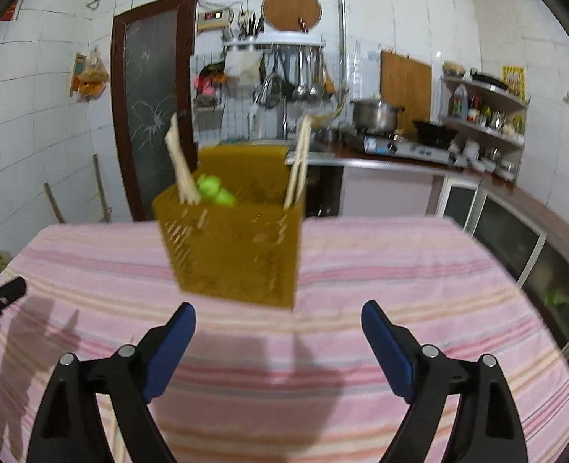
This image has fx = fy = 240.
1. Assess if point (321, 336) is at a larger distance from the camera than point (137, 219). Format: JSON
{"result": false}
2. Kindly provide the distance between point (418, 366) and point (293, 68). (Unit: mm) Roughly is fine. Format: JSON
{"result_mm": 1486}
3. Tell me: point (266, 124) or point (293, 68), which is nearer the camera? Format: JSON
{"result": "point (293, 68)"}
4. Could you tell me how far apart point (266, 124) and point (224, 80) really are? (Unit: mm) Roughly is fine. Format: JSON
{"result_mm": 386}
5. What's farther from the viewpoint: point (224, 80) or point (418, 366)? Format: JSON
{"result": "point (224, 80)"}
6. What's the distance to point (188, 54) from the camera position? (Unit: mm) Roughly is fine. Format: JSON
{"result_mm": 1086}
7. Using depth, how far is point (321, 336) from point (137, 219)? (Unit: mm) Roughly is fine. Format: JSON
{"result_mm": 1899}
